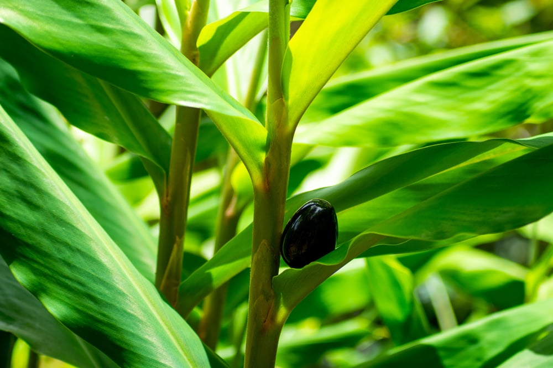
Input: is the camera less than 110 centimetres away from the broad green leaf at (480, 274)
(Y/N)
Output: Y
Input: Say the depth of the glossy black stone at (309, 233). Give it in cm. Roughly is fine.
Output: about 38 centimetres
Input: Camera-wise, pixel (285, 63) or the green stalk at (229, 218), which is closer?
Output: pixel (285, 63)
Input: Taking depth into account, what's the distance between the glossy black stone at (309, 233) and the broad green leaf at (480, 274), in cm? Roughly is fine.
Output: about 33 centimetres
